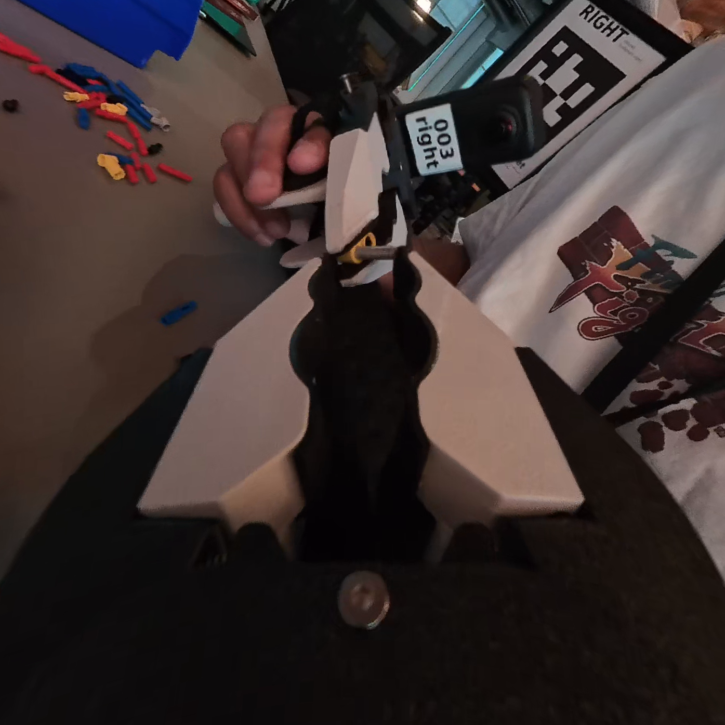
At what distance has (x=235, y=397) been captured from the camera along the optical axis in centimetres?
8.4

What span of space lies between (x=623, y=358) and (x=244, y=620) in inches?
10.28

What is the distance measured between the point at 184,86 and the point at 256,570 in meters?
0.487

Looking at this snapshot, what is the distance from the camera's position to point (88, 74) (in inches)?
10.91

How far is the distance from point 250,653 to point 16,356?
0.156m

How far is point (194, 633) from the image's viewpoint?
2.04 inches

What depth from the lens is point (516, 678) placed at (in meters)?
0.048

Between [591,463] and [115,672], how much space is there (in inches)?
2.76

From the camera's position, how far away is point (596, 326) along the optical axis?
26.6 centimetres

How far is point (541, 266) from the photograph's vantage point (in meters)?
0.297

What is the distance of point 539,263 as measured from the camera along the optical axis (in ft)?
0.976

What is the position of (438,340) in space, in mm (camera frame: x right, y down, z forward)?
(18, -6, 97)

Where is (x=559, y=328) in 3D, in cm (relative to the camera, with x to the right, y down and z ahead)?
(13.4, -2.6, 28.0)

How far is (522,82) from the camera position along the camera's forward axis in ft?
0.663
